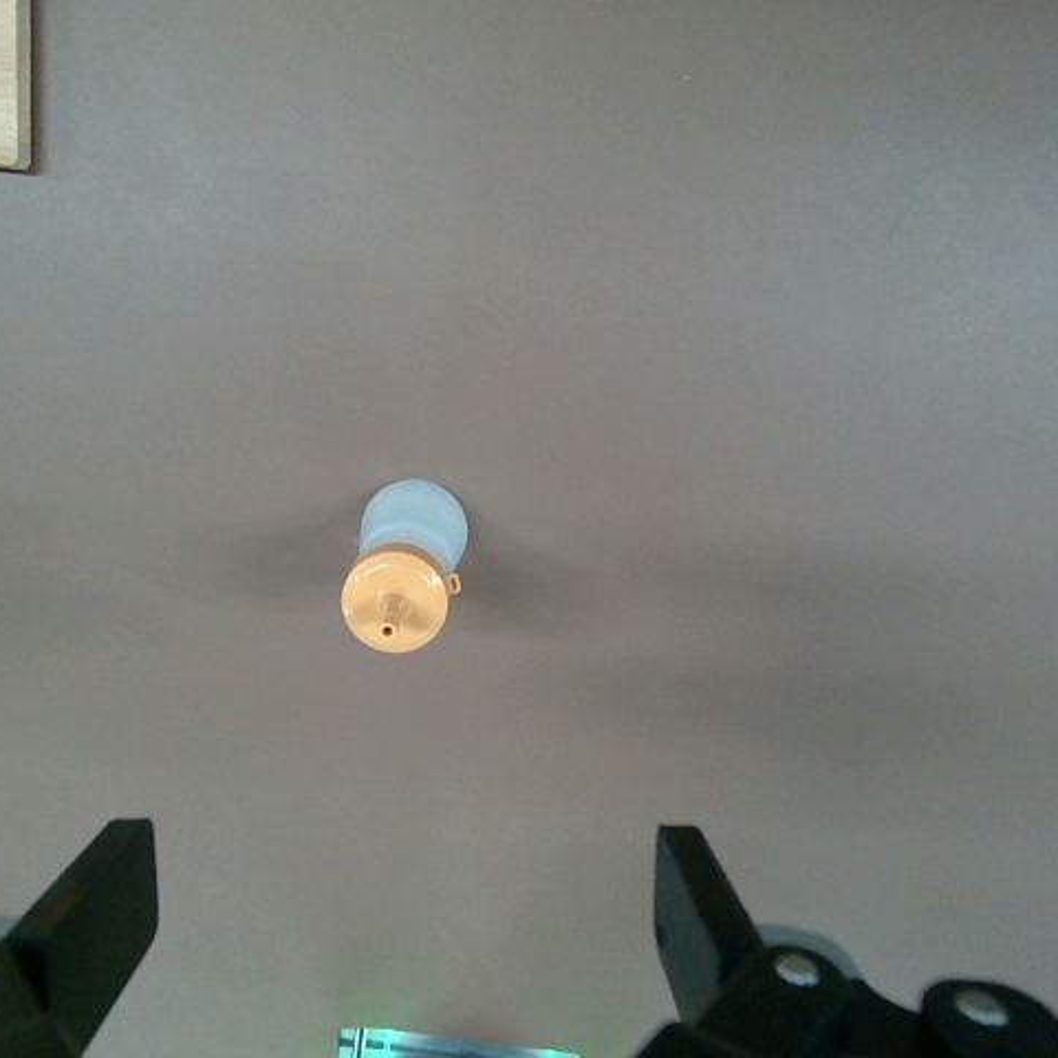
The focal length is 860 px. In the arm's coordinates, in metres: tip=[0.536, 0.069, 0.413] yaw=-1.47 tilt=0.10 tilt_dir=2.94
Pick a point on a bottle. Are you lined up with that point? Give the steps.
Bottle: pixel (404, 567)
Spot straight below the gripper: (464, 491)
Offset right in the picture ≈ -0.025 m
Offset up in the picture ≈ -0.012 m
Picture right, in the arm's axes = (cos(yaw), sin(yaw)) = (cos(-1.47), sin(-1.47)) = (0.101, -0.995)
Picture up, in the arm's axes = (-sin(yaw), cos(yaw)) = (0.995, 0.101)
Move = offset right * picture right + offset up * picture up = -0.025 * (0.101, -0.995) + (-0.012) * (0.995, 0.101) = (-0.014, 0.024) m
Goal = tip + move = (0.536, 0.069) + (-0.014, 0.024) = (0.522, 0.093) m
Length of the move = sqrt((-0.014)^2 + 0.024^2) = 0.028 m
Lined up (within 0.02 m)? 0.028 >= 0.02, so no
